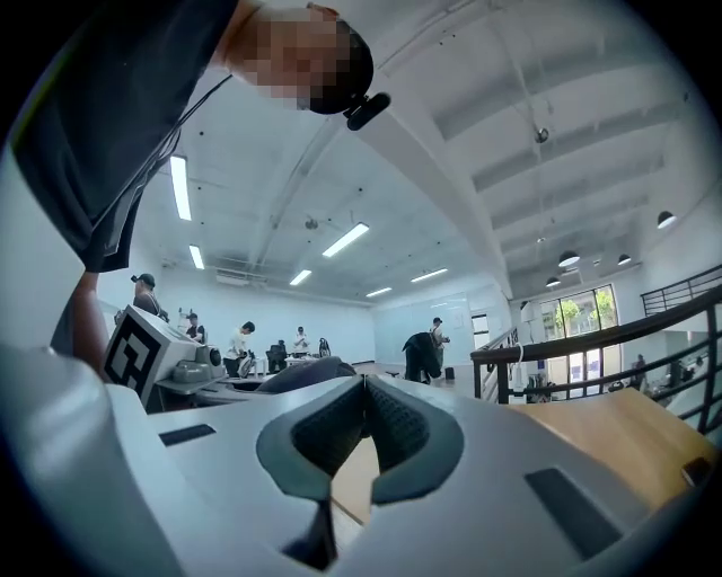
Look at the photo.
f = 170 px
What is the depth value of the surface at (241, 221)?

258 centimetres

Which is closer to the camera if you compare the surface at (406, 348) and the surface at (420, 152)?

the surface at (420, 152)

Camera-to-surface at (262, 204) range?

233 centimetres

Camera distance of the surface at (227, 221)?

248 centimetres

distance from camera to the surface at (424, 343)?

206 centimetres

